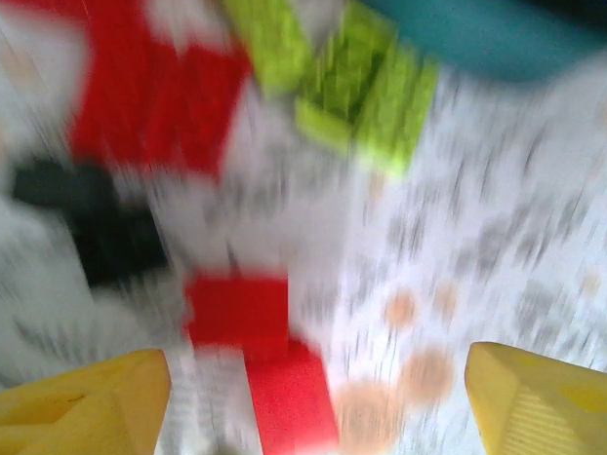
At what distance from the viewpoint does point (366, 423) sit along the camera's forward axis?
0.617 feet

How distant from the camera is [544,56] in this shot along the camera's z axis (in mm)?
175

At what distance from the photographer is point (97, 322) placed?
0.563 feet

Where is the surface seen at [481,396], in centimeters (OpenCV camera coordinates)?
(4.1, 3.9, 8.6)

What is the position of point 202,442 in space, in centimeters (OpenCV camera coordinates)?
(-4.6, 9.8, 17.3)

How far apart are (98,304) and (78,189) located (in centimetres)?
5.5

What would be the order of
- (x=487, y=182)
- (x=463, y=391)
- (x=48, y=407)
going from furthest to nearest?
(x=487, y=182)
(x=463, y=391)
(x=48, y=407)

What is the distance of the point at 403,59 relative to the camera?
0.673 feet

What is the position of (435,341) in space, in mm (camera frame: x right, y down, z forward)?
(71, 61, 201)

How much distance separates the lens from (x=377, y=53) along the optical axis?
19.8cm

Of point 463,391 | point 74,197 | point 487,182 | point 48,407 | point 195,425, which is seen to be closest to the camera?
point 48,407

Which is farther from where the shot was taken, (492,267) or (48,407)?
(492,267)

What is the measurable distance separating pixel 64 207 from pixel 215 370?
0.315ft

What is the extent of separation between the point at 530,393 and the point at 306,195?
0.478 feet

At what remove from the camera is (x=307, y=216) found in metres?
0.198

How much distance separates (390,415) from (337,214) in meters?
0.106

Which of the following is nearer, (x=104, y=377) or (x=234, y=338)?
(x=104, y=377)

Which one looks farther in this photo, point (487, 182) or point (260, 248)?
point (487, 182)

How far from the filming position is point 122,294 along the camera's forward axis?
17.5 cm

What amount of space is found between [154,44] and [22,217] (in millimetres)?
99

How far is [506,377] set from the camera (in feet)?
0.245

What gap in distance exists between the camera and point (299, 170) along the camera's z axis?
7.88 inches

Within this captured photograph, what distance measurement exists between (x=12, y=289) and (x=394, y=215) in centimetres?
18.5
